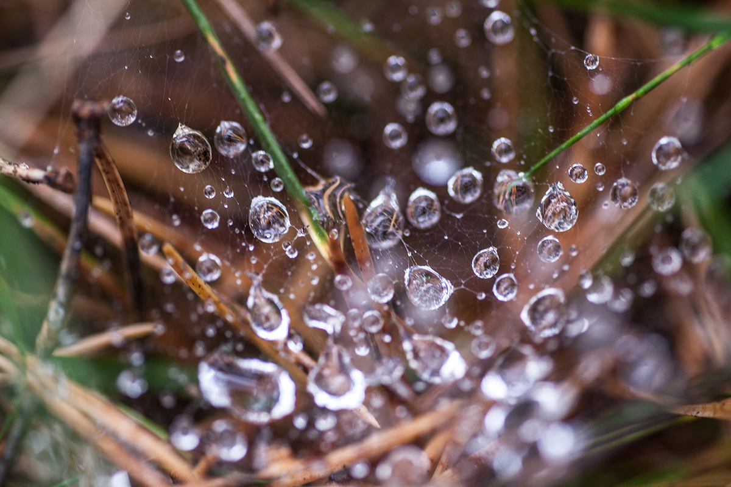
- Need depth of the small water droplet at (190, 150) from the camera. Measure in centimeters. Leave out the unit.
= 2.6
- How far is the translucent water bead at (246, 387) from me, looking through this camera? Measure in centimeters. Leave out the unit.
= 3.0
